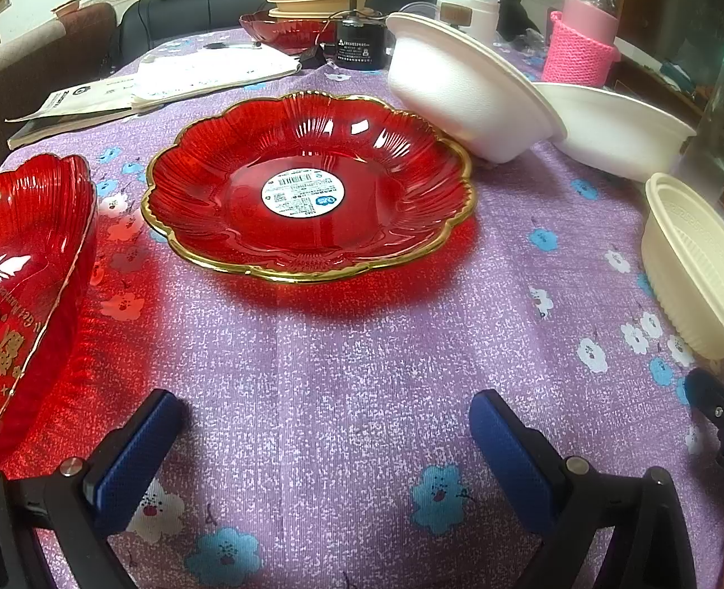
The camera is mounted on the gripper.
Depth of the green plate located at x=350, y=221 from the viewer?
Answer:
The camera can't see the green plate from here.
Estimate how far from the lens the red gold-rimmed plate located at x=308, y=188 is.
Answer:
17.7 cm
